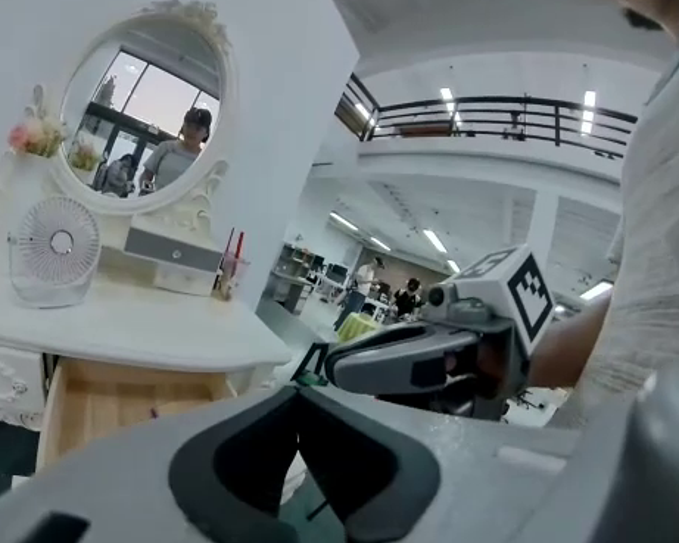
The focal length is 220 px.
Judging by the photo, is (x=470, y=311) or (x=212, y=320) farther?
(x=212, y=320)

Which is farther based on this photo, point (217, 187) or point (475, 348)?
point (217, 187)

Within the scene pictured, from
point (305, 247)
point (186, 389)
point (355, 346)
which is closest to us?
point (355, 346)

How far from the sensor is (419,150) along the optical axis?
2.582 metres

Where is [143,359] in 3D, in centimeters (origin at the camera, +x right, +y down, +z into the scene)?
(-30.3, 14.1, 25.2)

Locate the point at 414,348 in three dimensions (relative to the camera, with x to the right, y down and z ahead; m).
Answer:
(0.052, 0.051, 0.146)

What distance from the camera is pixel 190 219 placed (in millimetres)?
580

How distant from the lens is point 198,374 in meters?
0.405

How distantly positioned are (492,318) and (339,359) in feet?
0.388

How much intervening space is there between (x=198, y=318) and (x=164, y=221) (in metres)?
0.323

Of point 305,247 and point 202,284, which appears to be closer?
point 202,284

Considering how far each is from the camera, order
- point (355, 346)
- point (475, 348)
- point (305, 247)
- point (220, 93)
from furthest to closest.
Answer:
point (305, 247) → point (220, 93) → point (355, 346) → point (475, 348)

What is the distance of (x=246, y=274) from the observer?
2.711 feet

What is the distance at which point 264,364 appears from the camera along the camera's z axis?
44.8 centimetres

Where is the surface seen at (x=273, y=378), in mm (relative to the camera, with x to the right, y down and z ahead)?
(-160, 273, 507)

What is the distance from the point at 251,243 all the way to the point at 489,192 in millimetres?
2775

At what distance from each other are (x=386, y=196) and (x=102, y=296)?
4.311 m

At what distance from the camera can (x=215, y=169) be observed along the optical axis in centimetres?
59.9

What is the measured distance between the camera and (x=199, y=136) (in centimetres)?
55.3

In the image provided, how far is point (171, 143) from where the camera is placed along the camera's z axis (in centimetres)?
51.2

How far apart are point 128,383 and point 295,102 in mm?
1043

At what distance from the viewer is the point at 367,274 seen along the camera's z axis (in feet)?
14.940

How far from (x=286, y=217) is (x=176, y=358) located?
0.720 meters
